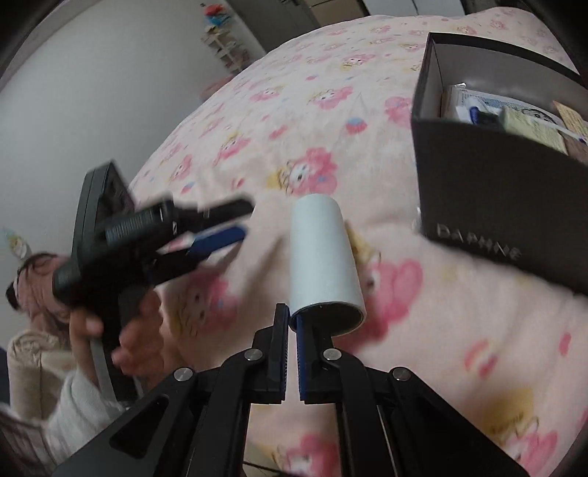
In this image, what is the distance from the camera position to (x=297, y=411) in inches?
5.29

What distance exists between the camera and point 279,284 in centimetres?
19.1

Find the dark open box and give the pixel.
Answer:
(496, 206)

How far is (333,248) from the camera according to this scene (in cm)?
13.0

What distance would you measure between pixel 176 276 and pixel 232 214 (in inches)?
3.99

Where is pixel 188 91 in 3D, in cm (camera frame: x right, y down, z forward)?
(-101.2, -158.6, 166.5)

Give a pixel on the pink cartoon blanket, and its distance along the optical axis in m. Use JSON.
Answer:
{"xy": [294, 121], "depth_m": 0.320}

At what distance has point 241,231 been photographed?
0.715ft

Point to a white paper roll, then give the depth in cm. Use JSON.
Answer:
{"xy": [325, 257], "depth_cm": 12.6}

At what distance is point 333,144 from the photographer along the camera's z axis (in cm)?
25.1

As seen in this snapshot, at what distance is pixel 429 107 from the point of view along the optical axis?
4.20 inches

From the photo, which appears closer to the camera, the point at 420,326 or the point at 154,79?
the point at 420,326

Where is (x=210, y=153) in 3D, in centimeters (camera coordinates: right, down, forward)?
(-16.1, -19.7, 40.6)

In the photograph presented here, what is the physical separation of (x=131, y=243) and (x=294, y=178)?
0.621 feet

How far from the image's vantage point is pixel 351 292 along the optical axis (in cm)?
11.2

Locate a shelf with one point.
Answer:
[221, 40]

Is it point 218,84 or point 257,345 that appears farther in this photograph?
point 218,84

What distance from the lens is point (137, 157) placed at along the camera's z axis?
157.6 cm

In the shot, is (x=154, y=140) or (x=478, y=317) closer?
(x=478, y=317)

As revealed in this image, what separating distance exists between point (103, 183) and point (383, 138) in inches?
11.01

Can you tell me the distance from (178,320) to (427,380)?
0.241m
